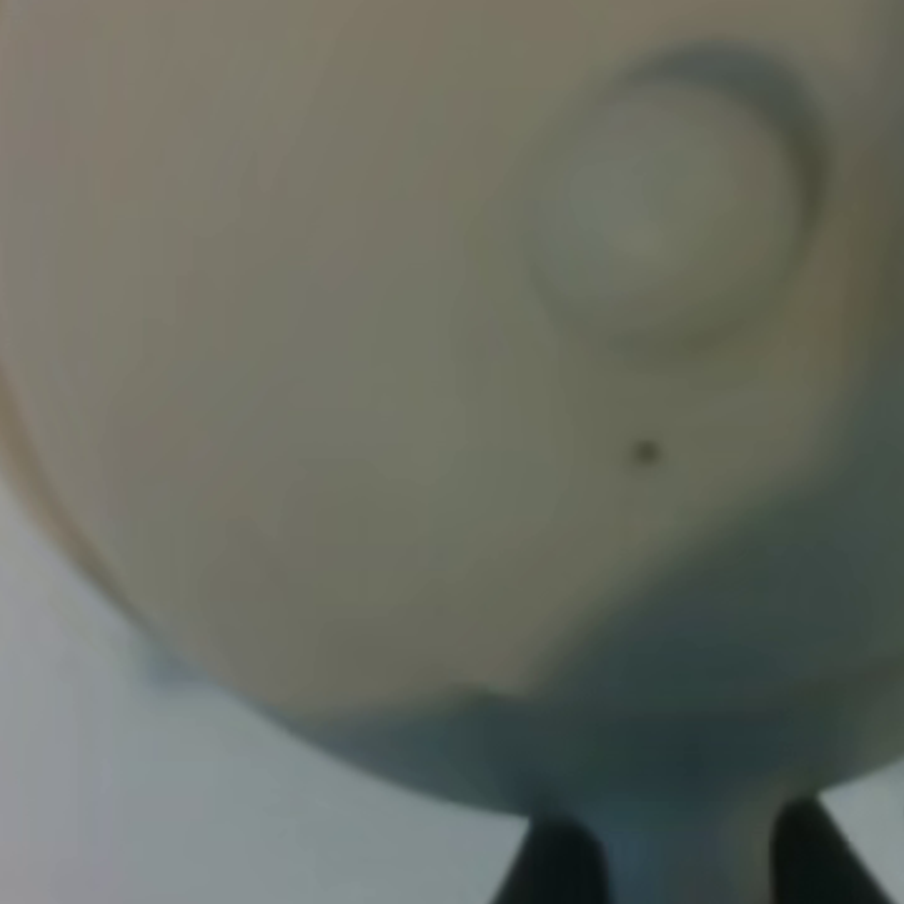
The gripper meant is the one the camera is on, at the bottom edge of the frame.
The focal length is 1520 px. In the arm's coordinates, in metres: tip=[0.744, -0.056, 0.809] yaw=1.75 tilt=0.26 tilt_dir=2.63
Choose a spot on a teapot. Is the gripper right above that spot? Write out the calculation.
Teapot: at (559, 381)
Spot straight below the gripper: (560, 691)
Gap right in the image ~ 0.000 m
Gap up in the image ~ 0.033 m
Image right, in the arm's axes = (cos(yaw), sin(yaw)) = (cos(1.75), sin(1.75)) = (-0.178, 0.984)
Image up, in the arm's axes = (-sin(yaw), cos(yaw)) = (-0.984, -0.178)
Move = gap right * image right + gap up * image up = 0.000 * (-0.178, 0.984) + 0.033 * (-0.984, -0.178) = (-0.032, -0.006) m
Target = tip + move = (0.744, -0.056) + (-0.032, -0.006) = (0.712, -0.062) m
Length of the move = sqrt((-0.032)**2 + (-0.006)**2) = 0.033 m
Lined up (within 0.02 m)? 0.033 >= 0.02, so no
